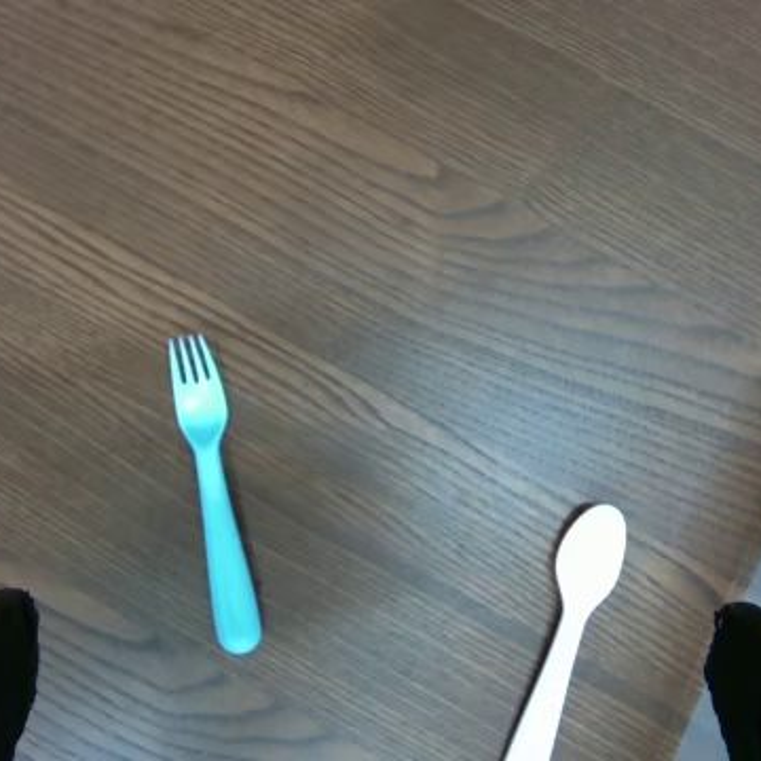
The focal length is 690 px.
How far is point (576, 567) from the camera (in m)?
0.35
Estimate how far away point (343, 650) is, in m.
0.35
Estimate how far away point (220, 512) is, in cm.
33.8
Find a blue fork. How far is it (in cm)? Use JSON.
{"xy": [195, 379], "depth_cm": 34.5}
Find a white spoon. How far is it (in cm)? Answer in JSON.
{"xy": [590, 557], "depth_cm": 34.7}
